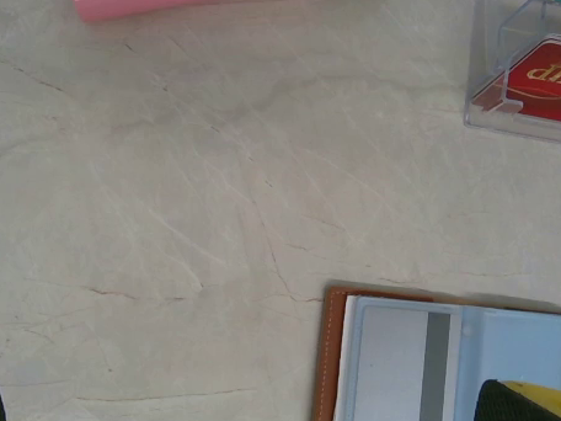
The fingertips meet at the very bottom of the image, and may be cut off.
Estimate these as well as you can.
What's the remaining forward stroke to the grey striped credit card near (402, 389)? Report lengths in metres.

0.116 m ahead.

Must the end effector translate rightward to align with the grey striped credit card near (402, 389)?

yes

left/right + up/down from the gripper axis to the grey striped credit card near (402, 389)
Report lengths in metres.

Go 0.085 m to the right and 0.111 m down.

